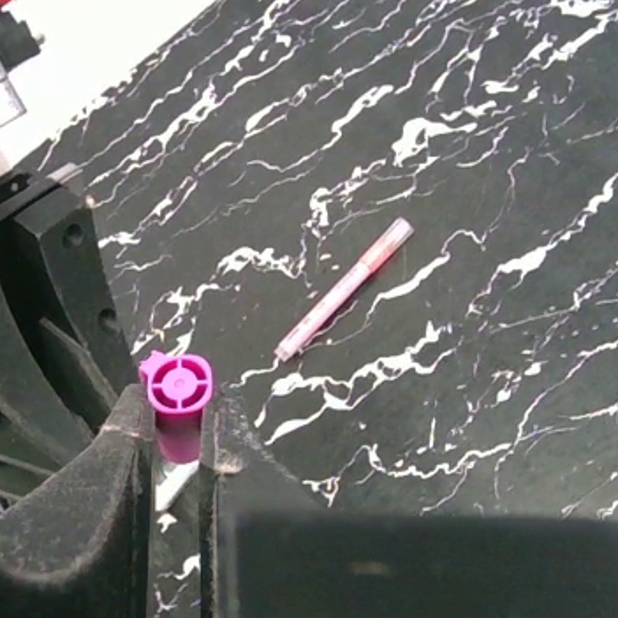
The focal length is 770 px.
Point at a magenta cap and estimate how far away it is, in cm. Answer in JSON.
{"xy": [176, 386], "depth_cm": 13.5}
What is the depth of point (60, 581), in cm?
5.1
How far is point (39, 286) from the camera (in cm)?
23.8
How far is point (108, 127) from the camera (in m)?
0.669
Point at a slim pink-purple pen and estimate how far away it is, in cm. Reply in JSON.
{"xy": [344, 293], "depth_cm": 49.1}
